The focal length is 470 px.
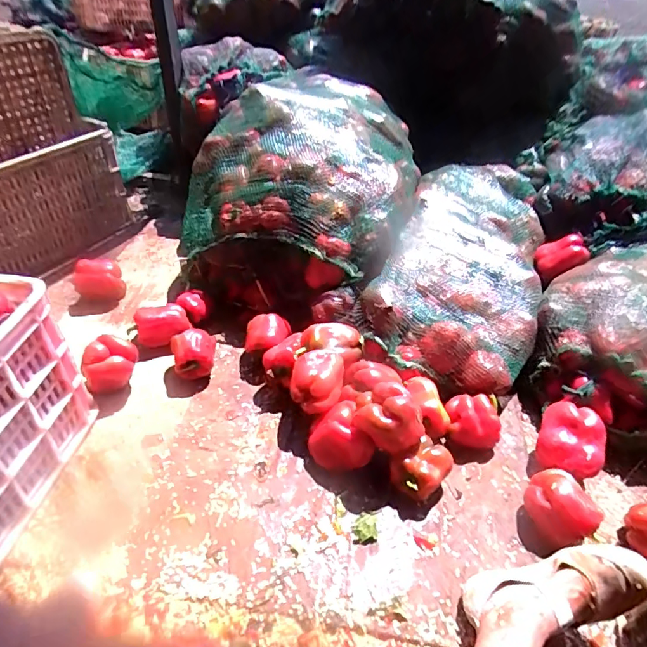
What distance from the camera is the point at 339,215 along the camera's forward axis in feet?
3.309

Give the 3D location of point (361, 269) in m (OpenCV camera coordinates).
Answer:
(0.079, -0.113, 0.997)

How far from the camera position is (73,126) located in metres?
1.307

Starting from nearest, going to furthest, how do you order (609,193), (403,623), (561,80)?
(403,623) → (609,193) → (561,80)

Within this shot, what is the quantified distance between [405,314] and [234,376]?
379 millimetres

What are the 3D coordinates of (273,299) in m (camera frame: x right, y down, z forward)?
(-0.119, -0.057, 1.137)

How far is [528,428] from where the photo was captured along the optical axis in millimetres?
931

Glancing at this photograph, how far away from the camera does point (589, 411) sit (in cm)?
83.5

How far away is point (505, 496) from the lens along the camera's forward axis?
0.809 metres

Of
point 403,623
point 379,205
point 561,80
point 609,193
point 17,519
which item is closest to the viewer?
point 403,623

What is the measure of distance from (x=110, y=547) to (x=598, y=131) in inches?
57.86

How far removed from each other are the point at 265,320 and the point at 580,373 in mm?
629

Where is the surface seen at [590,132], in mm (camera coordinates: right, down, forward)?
(724, -517, 1287)

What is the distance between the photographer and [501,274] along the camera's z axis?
1046 mm

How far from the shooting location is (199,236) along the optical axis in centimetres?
112.8

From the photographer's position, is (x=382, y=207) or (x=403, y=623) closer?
(x=403, y=623)

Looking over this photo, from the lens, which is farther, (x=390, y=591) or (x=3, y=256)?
(x=3, y=256)

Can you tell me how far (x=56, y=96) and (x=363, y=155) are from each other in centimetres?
79.1

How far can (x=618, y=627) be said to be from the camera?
0.667 meters

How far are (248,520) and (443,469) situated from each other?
1.064ft

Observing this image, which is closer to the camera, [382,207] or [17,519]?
[17,519]

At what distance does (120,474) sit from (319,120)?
0.868m

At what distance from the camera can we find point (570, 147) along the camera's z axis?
1290mm
